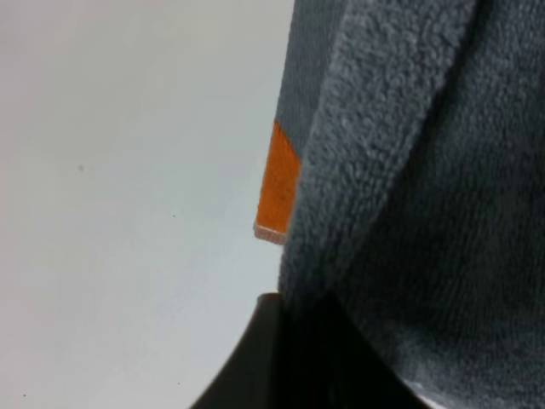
the surface at (485, 309) camera range:
11.9 centimetres
the surface at (266, 358) z-depth:
9.3 centimetres
excess range of the surface at (230, 123) relative to the surface at (409, 125):
14.4 centimetres
the surface at (248, 187) distance to camera:
25.1 centimetres
the surface at (329, 118)/the surface at (35, 34) closer to camera:
the surface at (329, 118)
d(the surface at (230, 123), the surface at (409, 125)):
15.5 centimetres
